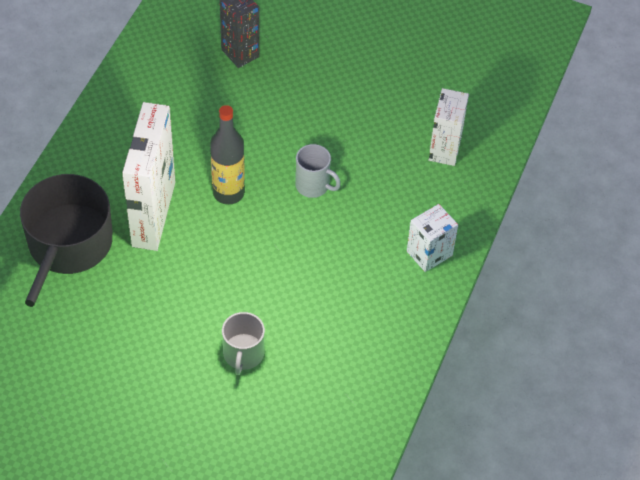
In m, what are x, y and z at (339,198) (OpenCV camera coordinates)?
(0.046, -0.098, 3.608)

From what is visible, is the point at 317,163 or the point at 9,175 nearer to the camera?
the point at 317,163

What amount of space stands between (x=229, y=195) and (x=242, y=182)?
44 millimetres

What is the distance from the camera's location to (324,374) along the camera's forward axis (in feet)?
10.96

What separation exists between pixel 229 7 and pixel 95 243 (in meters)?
0.69

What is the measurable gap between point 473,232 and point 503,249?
2.672 ft

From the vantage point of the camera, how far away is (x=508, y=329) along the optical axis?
4.21 m

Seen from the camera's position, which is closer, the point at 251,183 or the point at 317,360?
the point at 317,360

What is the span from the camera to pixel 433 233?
11.175 feet

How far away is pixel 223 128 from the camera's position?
3391 mm

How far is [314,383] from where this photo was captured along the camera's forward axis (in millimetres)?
3326

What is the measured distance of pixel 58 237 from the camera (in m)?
3.52

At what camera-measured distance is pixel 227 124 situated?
11.085ft

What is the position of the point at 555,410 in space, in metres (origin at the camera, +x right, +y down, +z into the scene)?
(0.626, 0.453, 4.073)

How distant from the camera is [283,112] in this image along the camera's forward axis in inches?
147.63

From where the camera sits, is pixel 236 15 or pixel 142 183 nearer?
pixel 142 183

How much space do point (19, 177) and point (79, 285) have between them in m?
1.09
